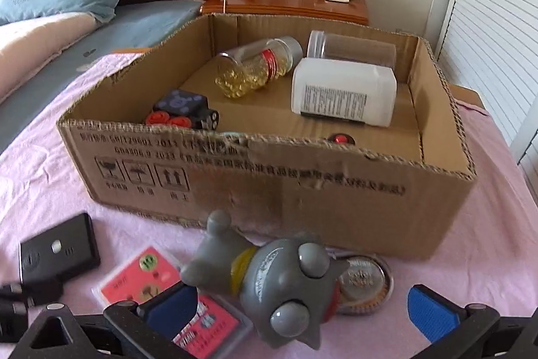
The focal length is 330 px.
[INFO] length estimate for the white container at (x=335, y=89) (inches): 3.2
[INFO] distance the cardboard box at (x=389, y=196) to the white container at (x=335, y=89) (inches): 4.8
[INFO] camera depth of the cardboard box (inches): 6.3
